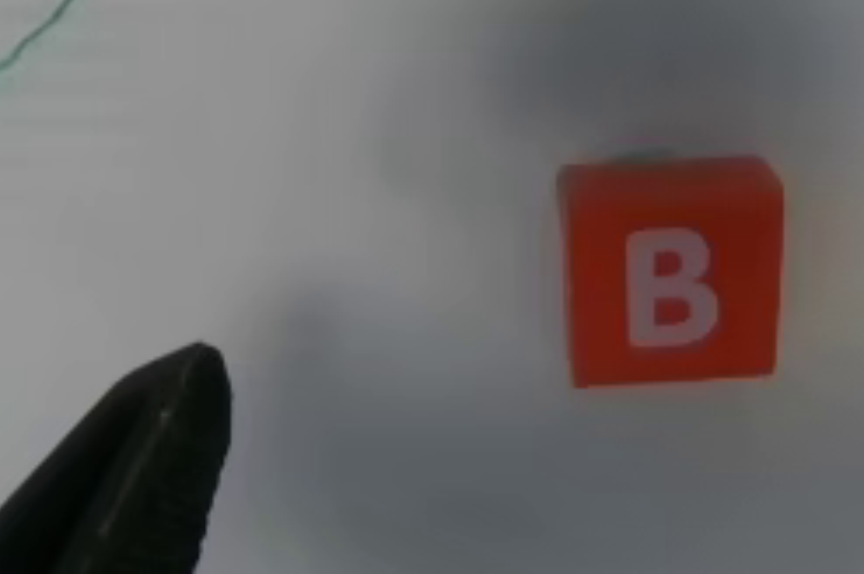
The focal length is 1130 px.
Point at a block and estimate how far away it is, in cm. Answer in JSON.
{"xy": [669, 222], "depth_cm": 15.3}
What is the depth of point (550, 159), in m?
0.164
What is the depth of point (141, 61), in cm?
15.3
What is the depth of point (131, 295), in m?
0.169
